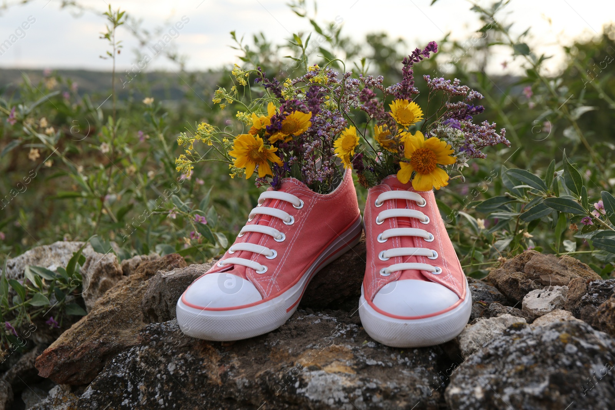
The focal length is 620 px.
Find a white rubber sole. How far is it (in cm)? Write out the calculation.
Position in the image: (264, 310)
Edges: (189, 336), (360, 238)
Apparent size = √((360 − 189)² + (336 − 238)²) = 197 px
Real size ≈ 17.6 cm
Distance = focal length × real size / apparent size = 620 × 17.6 / 197 = 55.4 cm
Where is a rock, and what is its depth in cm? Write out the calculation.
Position in the image: (103, 328)
Edges: (52, 380), (175, 253)
Apparent size = √((175 − 52)² + (380 − 253)²) = 177 px
Real size ≈ 18.2 cm
Distance = focal length × real size / apparent size = 620 × 18.2 / 177 = 63.8 cm
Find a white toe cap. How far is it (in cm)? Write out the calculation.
Position in the image: (414, 297)
Edges: (373, 299), (458, 297)
Apparent size = √((458 − 373)² + (299 − 297)²) = 85 px
Real size ≈ 7.3 cm
Distance = focal length × real size / apparent size = 620 × 7.3 / 85 = 53.2 cm
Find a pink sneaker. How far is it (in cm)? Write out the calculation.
Position in the image: (270, 262)
Edges: (191, 336), (353, 186)
Apparent size = √((353 − 191)² + (336 − 186)²) = 221 px
Real size ≈ 21.2 cm
Distance = focal length × real size / apparent size = 620 × 21.2 / 221 = 59.5 cm
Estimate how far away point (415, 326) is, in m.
0.517
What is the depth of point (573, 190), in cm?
65.7
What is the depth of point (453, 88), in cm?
59.6
